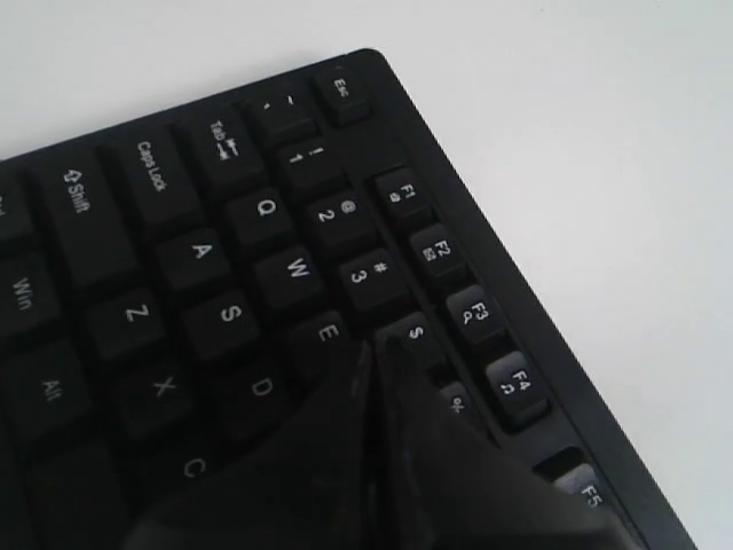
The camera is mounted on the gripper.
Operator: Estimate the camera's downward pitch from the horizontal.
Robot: Approx. 68 deg
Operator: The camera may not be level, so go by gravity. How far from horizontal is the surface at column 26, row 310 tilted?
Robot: Approx. 6 deg
